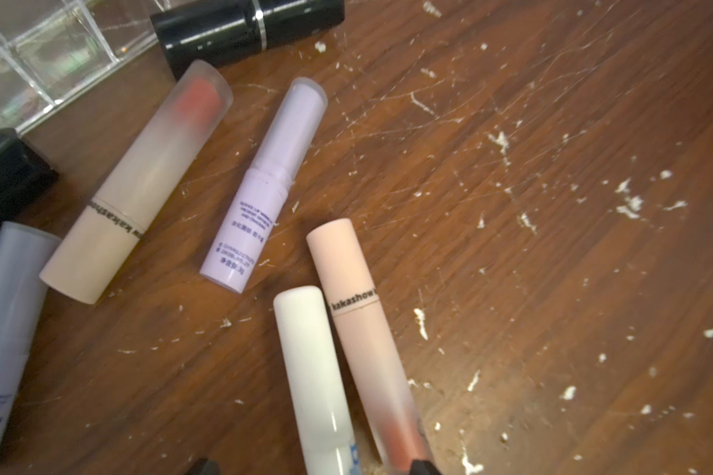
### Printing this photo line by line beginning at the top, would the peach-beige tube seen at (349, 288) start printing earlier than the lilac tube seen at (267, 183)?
no

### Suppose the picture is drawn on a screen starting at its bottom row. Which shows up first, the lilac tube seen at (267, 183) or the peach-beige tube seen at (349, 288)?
the peach-beige tube

